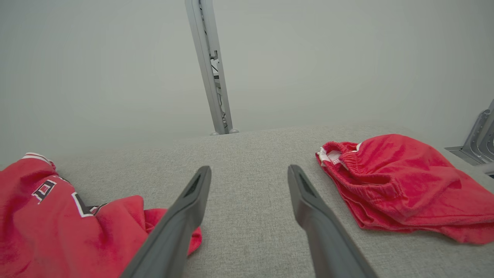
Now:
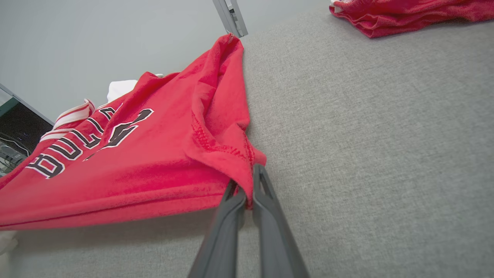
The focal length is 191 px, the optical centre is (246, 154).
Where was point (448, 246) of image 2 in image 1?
out of view
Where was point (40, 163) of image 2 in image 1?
out of view
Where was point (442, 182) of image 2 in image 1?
out of view
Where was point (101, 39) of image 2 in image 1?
[81, 75]
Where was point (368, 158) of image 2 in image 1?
out of view
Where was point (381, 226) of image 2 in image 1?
out of view
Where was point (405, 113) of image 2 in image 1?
out of view
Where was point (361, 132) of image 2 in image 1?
out of view
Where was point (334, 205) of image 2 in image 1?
out of view
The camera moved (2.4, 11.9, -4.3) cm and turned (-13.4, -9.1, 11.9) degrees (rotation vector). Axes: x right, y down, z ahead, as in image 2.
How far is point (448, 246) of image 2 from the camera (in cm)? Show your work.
In image 1: out of view, so can't triangulate
Depth ~ 9.1 cm
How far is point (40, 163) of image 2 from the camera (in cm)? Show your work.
In image 1: out of view, so can't triangulate
Depth ~ 22.9 cm
